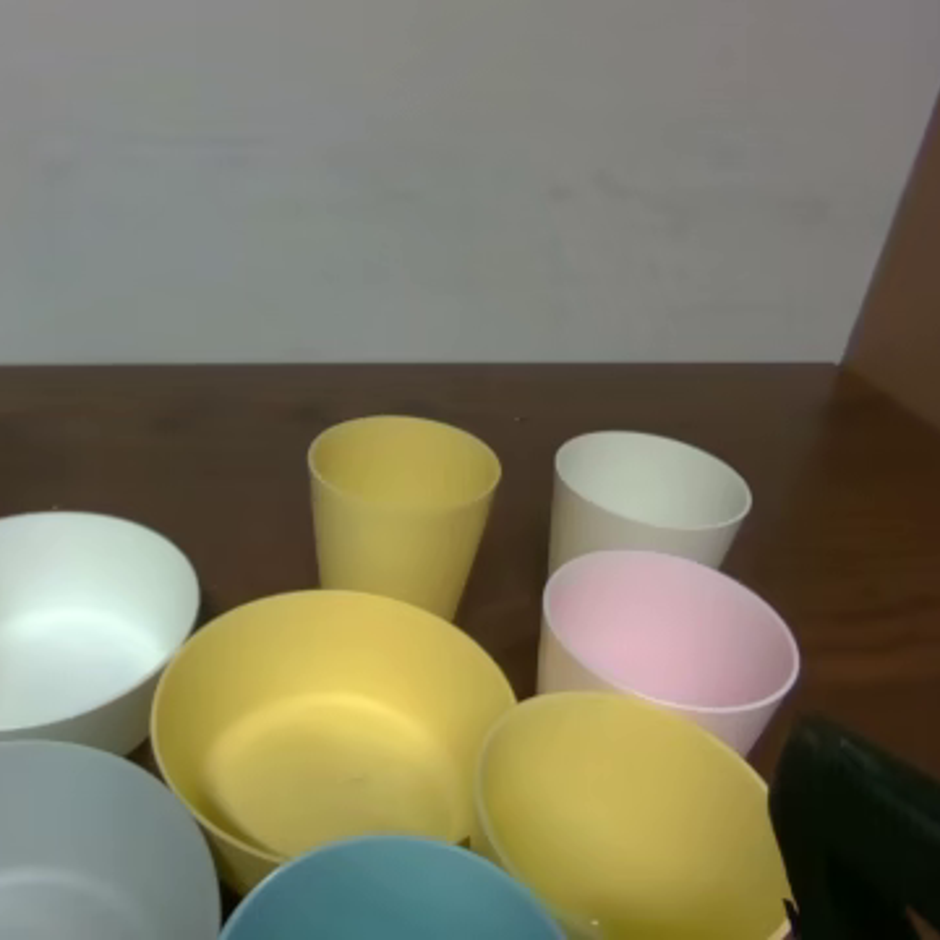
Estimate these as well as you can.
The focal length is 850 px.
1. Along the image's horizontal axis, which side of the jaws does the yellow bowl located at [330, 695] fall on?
left
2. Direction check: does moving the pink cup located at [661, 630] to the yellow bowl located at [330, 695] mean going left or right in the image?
left
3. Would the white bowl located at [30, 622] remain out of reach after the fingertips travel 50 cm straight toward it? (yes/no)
no
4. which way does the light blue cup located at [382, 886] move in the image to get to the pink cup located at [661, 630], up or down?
up
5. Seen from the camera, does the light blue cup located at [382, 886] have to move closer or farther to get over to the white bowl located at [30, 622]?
farther
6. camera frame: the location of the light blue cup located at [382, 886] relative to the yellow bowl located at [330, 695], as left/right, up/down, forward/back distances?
right: 1.6 cm, down: 0.6 cm, back: 14.0 cm
